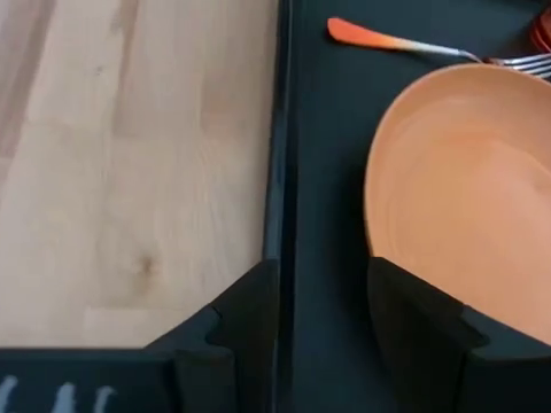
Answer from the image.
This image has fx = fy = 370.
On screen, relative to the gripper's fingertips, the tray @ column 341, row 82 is higher.
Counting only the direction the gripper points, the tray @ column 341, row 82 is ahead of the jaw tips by 0.187m.
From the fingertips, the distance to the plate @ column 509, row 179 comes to 0.226m.
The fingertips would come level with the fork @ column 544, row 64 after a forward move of 0.264m.
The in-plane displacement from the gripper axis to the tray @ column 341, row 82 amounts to 0.028m right and 0.047m up.
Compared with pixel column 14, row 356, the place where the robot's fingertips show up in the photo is higher.
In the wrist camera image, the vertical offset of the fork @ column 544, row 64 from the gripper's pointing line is 0.061m up.
